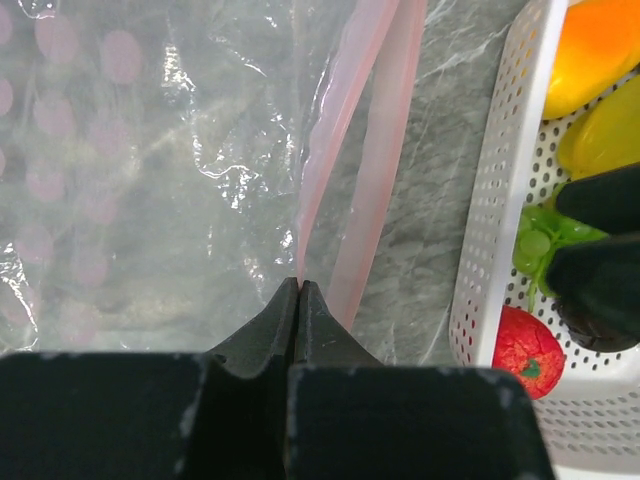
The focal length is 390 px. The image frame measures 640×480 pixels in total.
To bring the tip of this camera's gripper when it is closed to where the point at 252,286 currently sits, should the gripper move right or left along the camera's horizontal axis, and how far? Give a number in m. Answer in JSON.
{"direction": "left", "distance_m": 0.042}

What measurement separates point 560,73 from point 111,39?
28.4 centimetres

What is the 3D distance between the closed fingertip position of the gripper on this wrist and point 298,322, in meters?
0.041

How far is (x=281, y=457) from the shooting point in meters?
0.070

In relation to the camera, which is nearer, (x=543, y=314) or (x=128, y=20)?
(x=128, y=20)

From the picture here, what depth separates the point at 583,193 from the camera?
5.78 inches

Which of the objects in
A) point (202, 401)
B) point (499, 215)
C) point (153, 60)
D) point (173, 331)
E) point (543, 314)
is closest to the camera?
point (202, 401)

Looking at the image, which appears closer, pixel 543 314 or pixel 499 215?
pixel 499 215

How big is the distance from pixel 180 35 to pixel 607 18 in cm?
27.1

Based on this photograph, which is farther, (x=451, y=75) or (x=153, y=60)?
(x=451, y=75)

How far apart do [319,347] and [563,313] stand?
0.295 m

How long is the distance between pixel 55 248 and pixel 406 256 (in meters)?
0.248

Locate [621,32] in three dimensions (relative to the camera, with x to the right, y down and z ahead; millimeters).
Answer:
(188, -130, 241)

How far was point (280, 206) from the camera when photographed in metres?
0.281

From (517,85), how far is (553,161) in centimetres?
9.3

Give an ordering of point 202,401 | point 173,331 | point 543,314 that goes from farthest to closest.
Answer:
point 543,314, point 173,331, point 202,401

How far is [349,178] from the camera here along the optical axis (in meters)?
0.285

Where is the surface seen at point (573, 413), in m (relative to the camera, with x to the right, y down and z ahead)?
(0.201, 0.135, 0.305)

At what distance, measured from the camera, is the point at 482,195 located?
0.269 metres

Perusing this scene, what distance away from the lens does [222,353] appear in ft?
0.262

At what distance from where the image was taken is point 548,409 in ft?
0.998

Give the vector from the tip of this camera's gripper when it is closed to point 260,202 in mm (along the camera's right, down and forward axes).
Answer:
(-35, -46, 129)

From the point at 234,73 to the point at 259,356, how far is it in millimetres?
236

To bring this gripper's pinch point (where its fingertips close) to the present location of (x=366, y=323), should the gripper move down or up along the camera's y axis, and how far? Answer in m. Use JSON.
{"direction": "down", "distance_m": 0.045}

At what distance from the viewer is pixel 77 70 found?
250 millimetres

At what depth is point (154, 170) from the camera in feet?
0.868

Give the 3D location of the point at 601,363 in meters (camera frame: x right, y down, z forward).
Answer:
(0.244, 0.104, 0.334)
